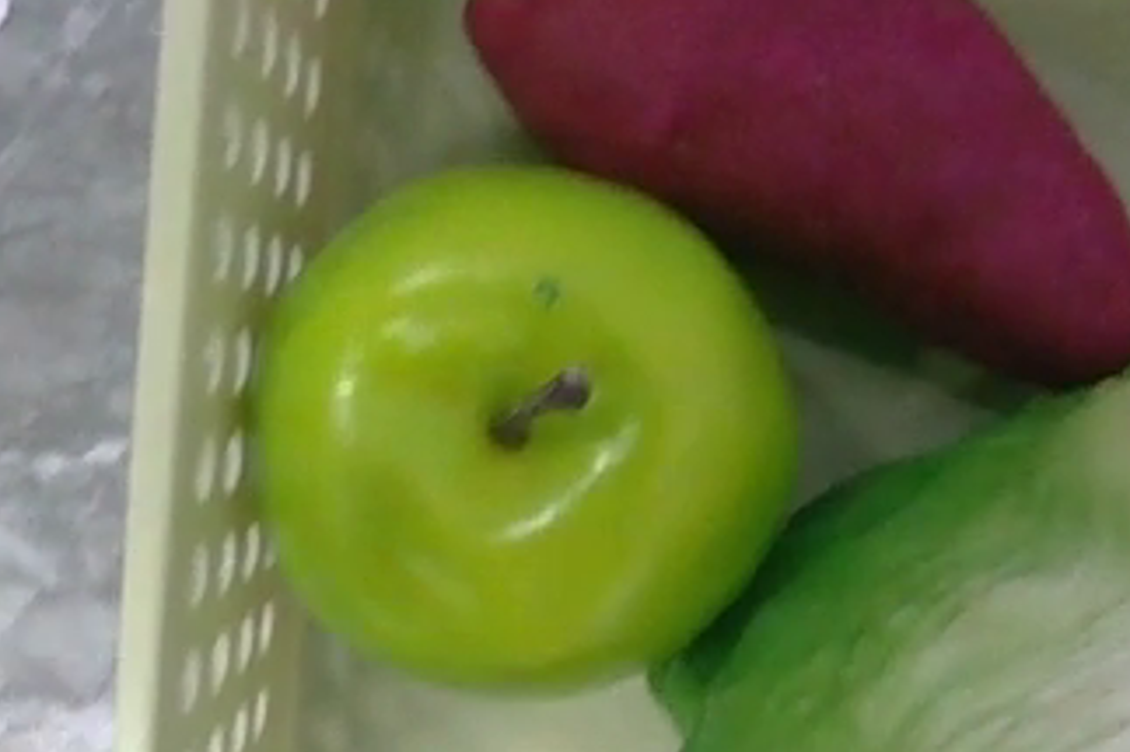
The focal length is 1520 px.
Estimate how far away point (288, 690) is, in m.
0.274
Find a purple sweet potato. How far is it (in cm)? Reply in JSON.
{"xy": [732, 54], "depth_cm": 21.5}
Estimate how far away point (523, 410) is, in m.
0.196
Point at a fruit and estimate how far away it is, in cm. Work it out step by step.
Position in the image: (526, 428)
Edges: (253, 426), (792, 426)
Apparent span = 792 − 253 = 539 px
True span ≈ 7.3 cm
Distance = focal length × true span / apparent span = 1520 × 7.3 / 539 = 20.6 cm
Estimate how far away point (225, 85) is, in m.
0.194
